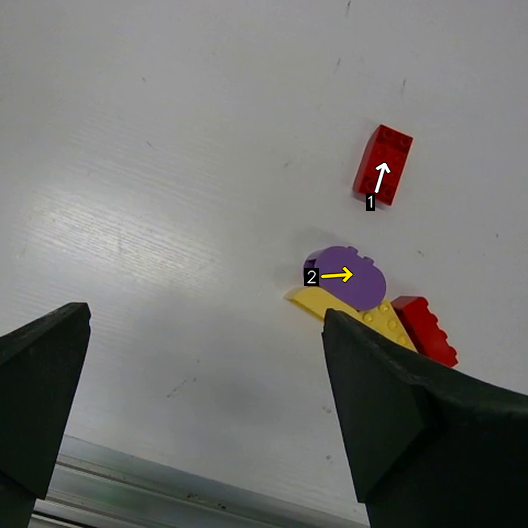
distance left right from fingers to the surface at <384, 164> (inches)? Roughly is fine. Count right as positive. 6
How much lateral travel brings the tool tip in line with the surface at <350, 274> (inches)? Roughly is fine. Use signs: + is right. 4
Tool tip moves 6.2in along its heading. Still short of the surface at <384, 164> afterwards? yes
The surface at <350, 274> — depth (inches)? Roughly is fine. 13
